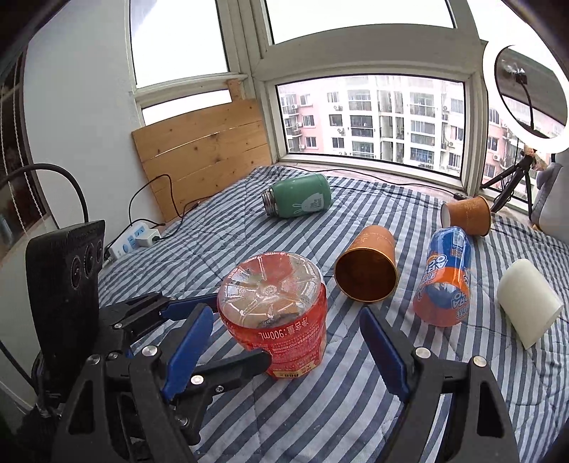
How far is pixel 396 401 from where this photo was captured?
5.62 inches

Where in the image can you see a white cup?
(526, 303)

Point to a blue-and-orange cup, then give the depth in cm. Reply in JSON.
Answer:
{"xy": [446, 278], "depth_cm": 17.2}

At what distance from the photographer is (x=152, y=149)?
0.46 metres

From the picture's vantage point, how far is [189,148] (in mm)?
542

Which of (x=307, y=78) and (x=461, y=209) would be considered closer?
(x=461, y=209)

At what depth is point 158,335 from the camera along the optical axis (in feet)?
0.80

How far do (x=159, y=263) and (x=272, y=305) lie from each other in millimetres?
324

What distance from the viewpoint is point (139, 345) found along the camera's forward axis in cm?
23.0

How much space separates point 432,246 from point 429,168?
0.46m

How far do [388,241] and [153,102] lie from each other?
2.208ft

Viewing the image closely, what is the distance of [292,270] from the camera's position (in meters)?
0.17

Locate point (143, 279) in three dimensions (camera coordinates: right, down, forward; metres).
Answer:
(-0.264, 0.061, 0.343)

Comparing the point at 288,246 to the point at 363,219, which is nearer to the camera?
the point at 288,246

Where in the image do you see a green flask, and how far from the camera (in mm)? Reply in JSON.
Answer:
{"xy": [297, 196], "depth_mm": 397}

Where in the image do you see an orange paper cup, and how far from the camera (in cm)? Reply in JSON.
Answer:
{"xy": [366, 271], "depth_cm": 25.5}

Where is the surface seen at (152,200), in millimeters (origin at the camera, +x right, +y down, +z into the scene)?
(-362, -124, 511)

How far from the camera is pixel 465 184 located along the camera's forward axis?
442 millimetres

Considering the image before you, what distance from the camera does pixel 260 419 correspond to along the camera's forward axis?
0.503 ft

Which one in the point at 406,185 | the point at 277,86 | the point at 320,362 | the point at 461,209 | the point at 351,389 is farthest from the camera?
the point at 277,86

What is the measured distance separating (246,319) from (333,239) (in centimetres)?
24.9
